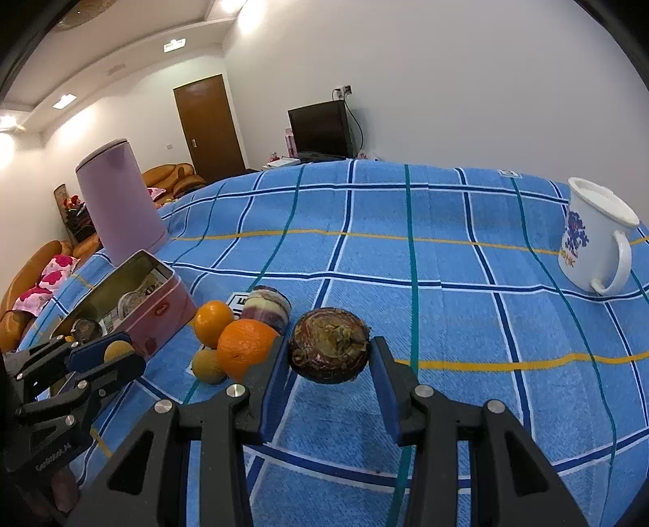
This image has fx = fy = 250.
[INFO] distance camera to point (208, 142): 340.6 cm.
[INFO] distance from camera to point (236, 282): 25.3 cm.
[INFO] distance from point (236, 282) to point (288, 98): 255.1 cm.
[INFO] depth reading for point (288, 98): 201.1 cm.
[INFO] camera range gap point (316, 277) over point (224, 356): 9.8 cm.
[INFO] camera-nearest of point (382, 252) and point (217, 114): Point (382, 252).
[INFO] 3D dist point (208, 142) to point (217, 114): 52.9 cm.
